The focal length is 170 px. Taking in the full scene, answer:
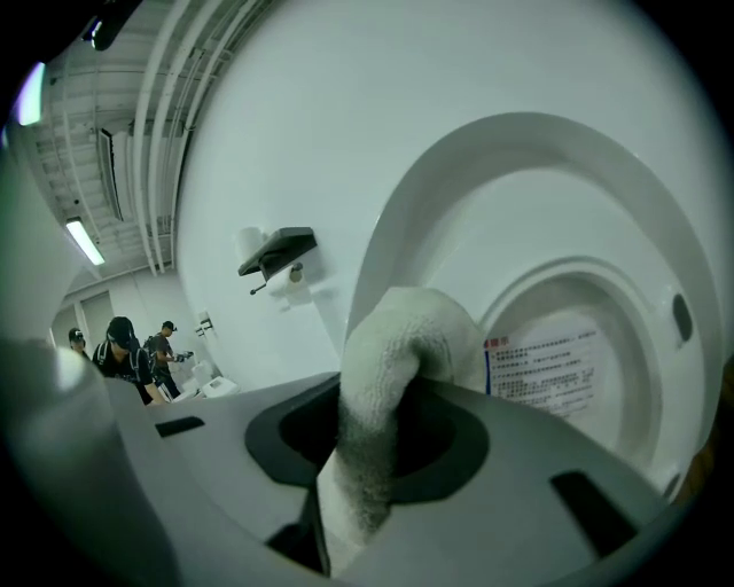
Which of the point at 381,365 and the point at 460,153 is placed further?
the point at 460,153

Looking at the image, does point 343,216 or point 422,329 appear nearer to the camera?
point 422,329

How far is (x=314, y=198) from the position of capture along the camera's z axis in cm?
36.8

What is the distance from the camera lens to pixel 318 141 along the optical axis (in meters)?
0.319

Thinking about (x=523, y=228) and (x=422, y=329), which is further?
(x=523, y=228)

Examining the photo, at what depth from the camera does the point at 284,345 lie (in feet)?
2.022

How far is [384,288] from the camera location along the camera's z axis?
147 millimetres

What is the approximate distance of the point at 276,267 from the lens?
1.572ft

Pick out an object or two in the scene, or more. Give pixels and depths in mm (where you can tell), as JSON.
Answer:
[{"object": "printed label", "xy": [549, 358]}, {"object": "cloth", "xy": [403, 331], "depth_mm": 77}]

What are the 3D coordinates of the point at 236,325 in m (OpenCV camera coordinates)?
(-0.754, 0.203, 0.852)

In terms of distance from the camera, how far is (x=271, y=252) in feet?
1.325

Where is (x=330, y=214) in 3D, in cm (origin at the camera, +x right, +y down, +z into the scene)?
(-8.1, -16.5, 35.9)

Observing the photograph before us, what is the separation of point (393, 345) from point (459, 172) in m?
0.151

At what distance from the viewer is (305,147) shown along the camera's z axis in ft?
1.109

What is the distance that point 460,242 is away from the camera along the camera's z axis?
139 millimetres

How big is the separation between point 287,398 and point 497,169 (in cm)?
22.1

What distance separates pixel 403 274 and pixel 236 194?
756 mm

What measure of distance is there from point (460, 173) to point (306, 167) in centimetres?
37.6
